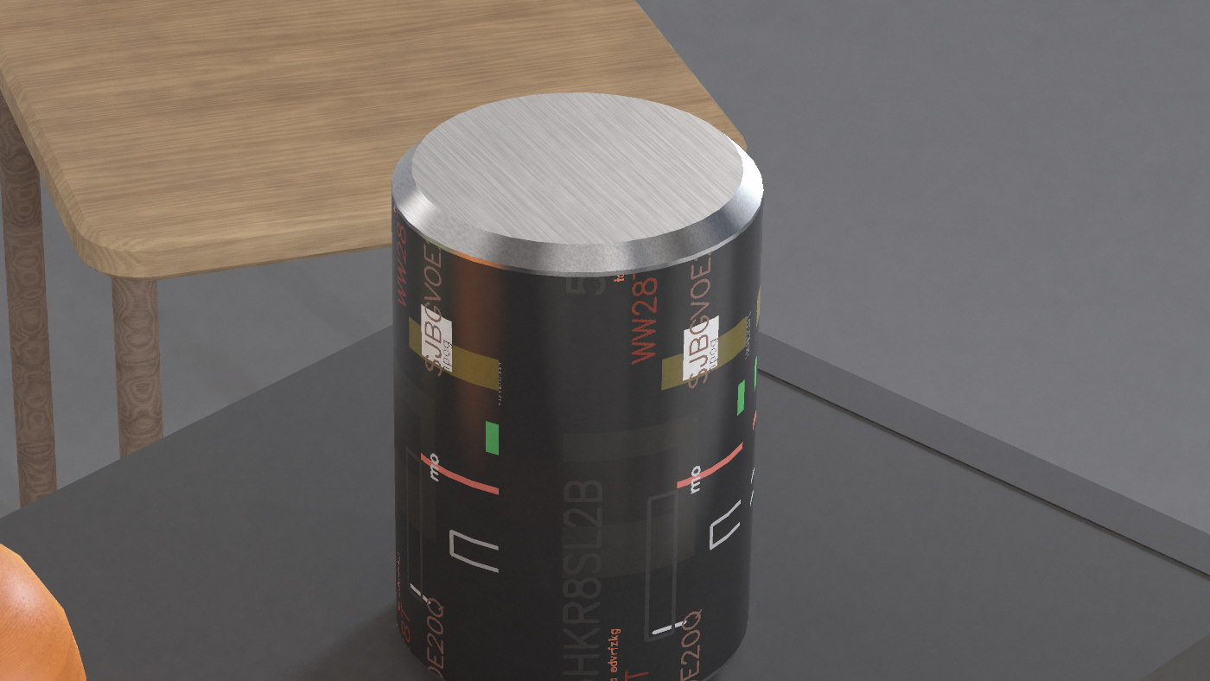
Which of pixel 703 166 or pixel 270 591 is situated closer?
pixel 703 166

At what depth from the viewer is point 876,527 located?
0.957 meters

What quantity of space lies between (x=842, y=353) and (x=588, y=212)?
8.741ft

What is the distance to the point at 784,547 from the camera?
0.949 m

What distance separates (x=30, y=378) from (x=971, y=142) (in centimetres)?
102.9

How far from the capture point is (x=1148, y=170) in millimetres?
3792

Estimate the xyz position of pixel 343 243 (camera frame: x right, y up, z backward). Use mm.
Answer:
(-163, 61, -2723)

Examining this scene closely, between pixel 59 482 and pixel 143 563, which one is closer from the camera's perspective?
pixel 143 563

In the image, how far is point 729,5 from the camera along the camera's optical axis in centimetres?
407.6

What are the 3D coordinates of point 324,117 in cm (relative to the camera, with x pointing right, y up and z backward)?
(-18.2, 14.5, -283.3)

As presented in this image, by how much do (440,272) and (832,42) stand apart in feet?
10.438

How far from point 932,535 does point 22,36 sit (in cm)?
204.7

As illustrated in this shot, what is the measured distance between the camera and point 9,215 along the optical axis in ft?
10.115

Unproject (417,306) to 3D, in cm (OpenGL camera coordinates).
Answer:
(-3.7, 0.7, -85.8)

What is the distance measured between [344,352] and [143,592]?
0.365 feet

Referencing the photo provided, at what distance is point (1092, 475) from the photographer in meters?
3.344

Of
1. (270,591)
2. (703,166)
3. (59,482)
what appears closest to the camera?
(703,166)

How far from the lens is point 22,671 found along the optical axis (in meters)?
0.803

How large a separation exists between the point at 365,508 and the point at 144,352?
5.831 ft

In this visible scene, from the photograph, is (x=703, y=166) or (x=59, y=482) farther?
(x=59, y=482)

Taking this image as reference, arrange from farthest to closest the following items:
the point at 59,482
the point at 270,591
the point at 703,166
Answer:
the point at 59,482 > the point at 270,591 > the point at 703,166

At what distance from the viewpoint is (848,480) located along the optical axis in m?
0.974

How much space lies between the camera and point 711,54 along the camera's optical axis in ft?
13.068
